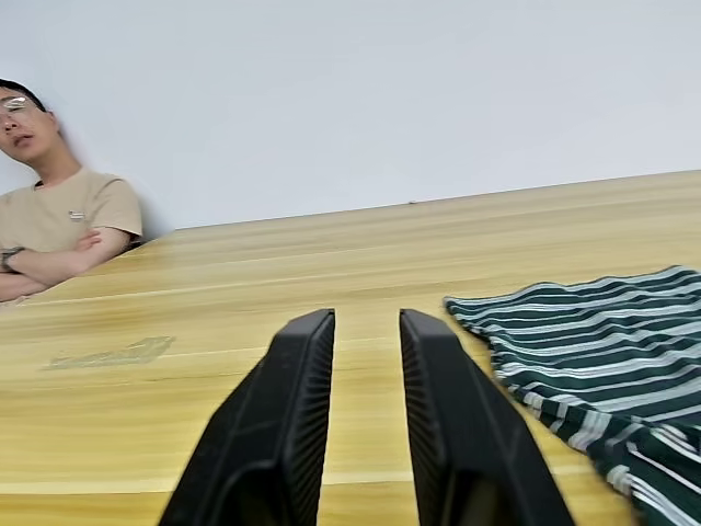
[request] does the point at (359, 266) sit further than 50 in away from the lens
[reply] nope
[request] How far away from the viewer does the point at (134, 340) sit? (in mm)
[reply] 378
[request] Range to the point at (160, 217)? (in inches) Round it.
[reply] 37
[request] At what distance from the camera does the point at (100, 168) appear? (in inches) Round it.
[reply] 36
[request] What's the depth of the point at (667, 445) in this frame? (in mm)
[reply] 178
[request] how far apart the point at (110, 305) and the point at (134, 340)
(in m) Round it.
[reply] 0.14
